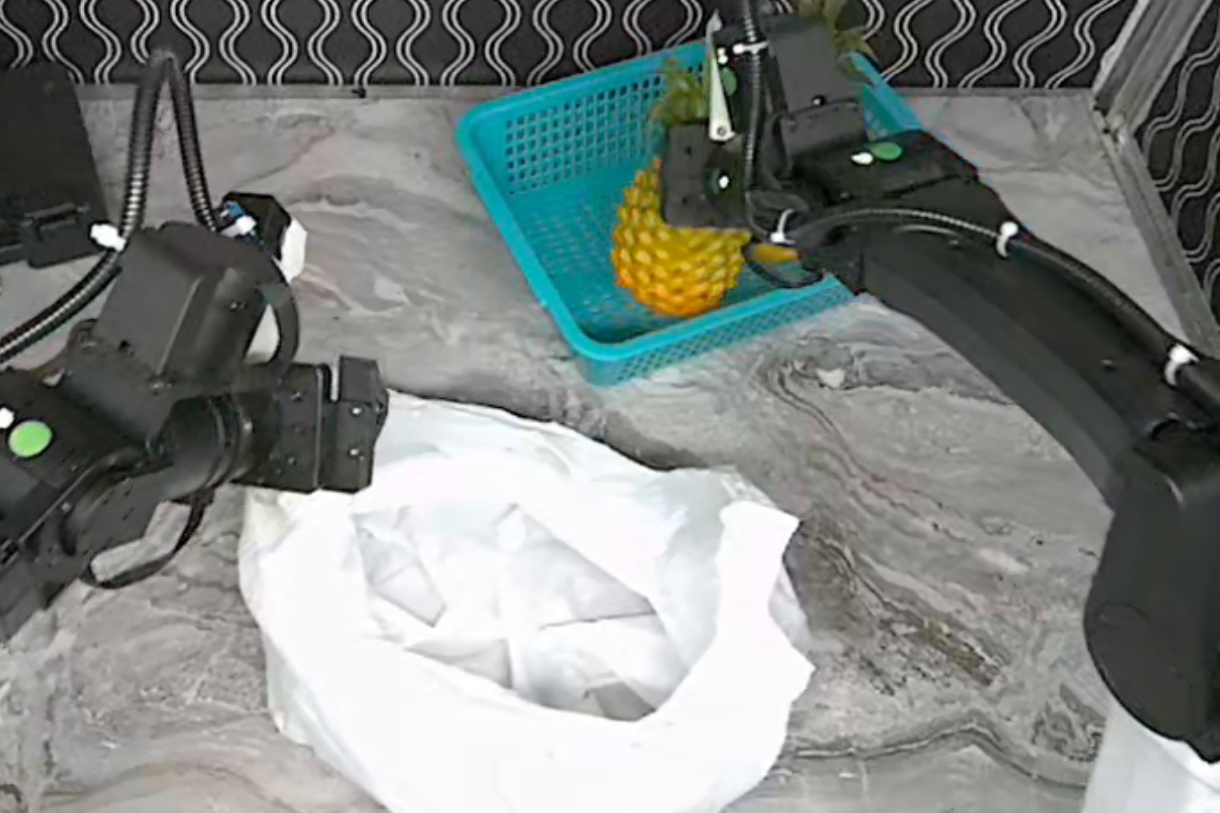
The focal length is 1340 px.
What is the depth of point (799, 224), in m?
0.671
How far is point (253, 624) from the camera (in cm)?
82.5
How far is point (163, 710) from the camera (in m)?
0.882
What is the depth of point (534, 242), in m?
0.986
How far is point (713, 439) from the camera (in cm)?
101.2
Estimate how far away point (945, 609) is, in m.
0.923
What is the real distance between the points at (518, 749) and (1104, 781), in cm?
30.3
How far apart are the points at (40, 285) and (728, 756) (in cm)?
64.4
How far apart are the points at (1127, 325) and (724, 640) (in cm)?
29.1
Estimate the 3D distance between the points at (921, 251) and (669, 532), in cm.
30.4
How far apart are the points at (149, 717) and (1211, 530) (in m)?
0.641
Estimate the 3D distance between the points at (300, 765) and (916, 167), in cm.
52.7
